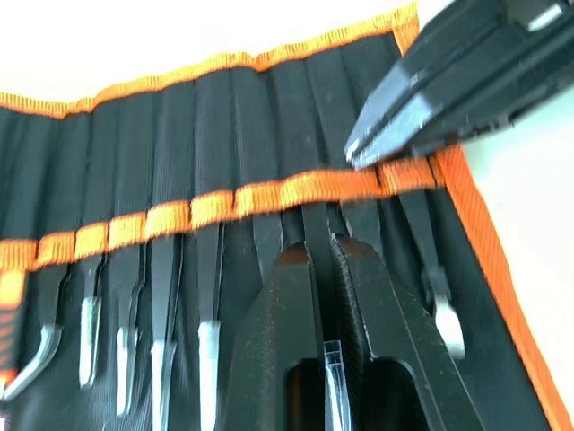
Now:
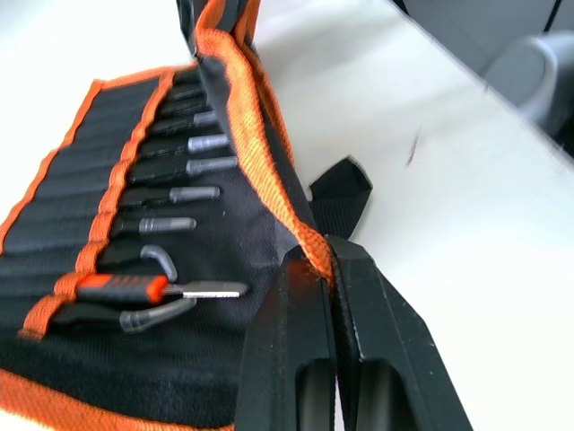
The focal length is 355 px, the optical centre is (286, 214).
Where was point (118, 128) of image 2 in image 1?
[236, 269]
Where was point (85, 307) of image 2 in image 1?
out of view
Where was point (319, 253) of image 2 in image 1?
moved
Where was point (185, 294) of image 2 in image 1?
out of view
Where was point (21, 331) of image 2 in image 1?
out of view
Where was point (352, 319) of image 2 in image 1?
on the gripper
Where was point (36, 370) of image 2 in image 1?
out of view
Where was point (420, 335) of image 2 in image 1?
on the gripper
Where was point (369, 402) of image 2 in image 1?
on the gripper
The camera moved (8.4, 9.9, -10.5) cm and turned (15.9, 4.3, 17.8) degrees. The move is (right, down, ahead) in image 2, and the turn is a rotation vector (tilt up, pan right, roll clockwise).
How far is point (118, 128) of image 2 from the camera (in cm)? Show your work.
Match in image 1: (236, 269)
Lens distortion: small
Corrected for the turn = (236, 269) rotated by (-15.9, -4.3, -17.8) degrees = (240, 396)
Shift in y = 396 - 128 = 268 px
Pixels from centre = 396 - 214 = 182 px
Depth = (focal length * move down - pixels from centre * move ahead) / shift = (355 * 9.9 - 182 * (-10.5)) / 268 = (3514.5 - (-1911)) / 268 = 5425.5 / 268 = 20.2 cm
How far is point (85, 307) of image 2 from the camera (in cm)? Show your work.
Match in image 1: out of view, so can't triangulate
Depth by eye: about 14.1 cm
